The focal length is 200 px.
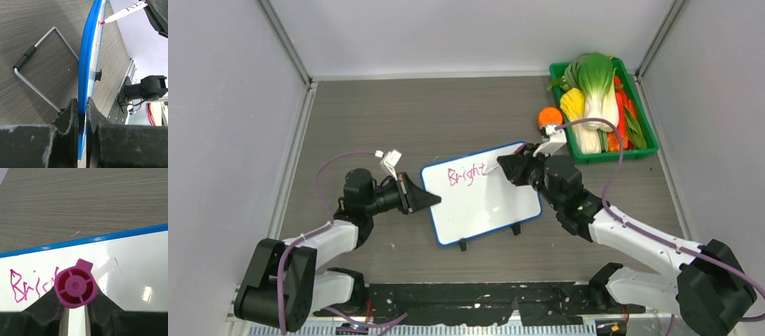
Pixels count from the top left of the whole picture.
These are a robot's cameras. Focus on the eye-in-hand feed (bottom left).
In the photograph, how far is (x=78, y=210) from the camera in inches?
17.04

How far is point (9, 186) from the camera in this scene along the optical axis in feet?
2.128

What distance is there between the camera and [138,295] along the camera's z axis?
0.622 feet

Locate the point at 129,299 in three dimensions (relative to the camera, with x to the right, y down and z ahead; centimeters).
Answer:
(4.5, 4.7, 19.4)

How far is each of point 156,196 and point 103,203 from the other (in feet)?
0.340

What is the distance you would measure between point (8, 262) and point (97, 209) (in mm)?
225

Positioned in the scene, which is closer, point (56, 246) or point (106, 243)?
point (106, 243)

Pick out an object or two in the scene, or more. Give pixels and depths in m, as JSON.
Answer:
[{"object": "writing", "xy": [30, 287], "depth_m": 0.237}]

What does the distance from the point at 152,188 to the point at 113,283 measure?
23.4cm

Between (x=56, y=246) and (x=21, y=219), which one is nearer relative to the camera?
(x=56, y=246)

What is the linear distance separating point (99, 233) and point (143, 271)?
203 mm

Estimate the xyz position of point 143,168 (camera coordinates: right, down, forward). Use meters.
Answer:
(0.115, -0.161, 0.385)

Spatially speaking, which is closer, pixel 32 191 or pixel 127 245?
pixel 127 245

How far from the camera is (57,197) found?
49.0 centimetres

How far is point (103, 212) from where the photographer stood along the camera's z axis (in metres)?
0.393

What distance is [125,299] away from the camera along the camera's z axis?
0.196m

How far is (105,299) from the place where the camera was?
9.6 cm

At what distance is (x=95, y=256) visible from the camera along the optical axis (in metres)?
0.199
